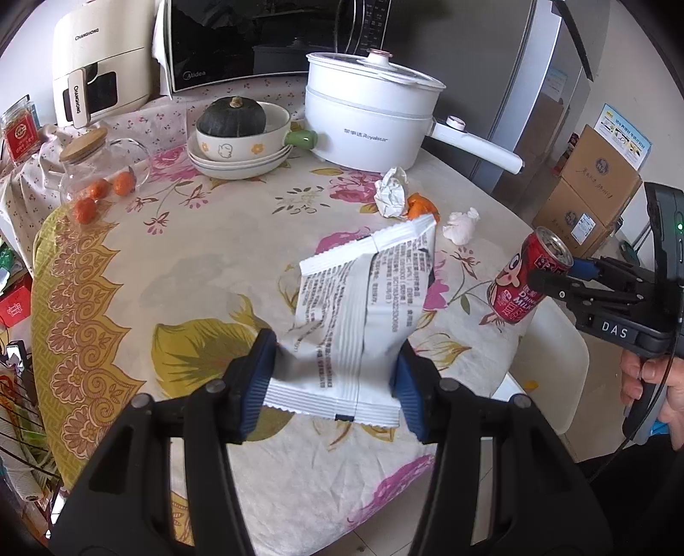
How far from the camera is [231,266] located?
0.267 m

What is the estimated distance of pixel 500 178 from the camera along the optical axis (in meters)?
0.514

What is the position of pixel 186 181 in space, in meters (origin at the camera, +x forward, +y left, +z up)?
(0.350, 0.225, 0.136)

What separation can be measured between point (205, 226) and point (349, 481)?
1.019 feet

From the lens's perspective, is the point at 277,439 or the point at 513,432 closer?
the point at 513,432

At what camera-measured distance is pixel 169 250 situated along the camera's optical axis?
0.876ft

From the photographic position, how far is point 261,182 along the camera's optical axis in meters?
0.362

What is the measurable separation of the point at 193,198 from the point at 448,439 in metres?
0.383

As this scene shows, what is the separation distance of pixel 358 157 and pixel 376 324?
1.095 ft

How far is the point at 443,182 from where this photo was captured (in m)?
0.440

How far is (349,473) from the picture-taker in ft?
0.520

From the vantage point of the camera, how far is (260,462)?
6.15 inches

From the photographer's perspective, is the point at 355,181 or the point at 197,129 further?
the point at 355,181

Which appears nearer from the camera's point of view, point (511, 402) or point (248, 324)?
point (511, 402)

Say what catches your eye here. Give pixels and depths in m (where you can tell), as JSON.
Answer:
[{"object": "glass jar", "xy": [98, 170]}, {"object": "white snack wrapper", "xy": [364, 299], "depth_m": 0.111}, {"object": "microwave", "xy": [256, 38]}, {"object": "floral tablecloth", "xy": [192, 256], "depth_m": 0.267}]

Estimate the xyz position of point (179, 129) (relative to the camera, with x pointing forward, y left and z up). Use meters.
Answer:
(0.393, 0.290, 0.269)

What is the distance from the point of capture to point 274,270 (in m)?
0.272

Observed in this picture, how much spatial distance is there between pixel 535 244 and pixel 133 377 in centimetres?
36.5
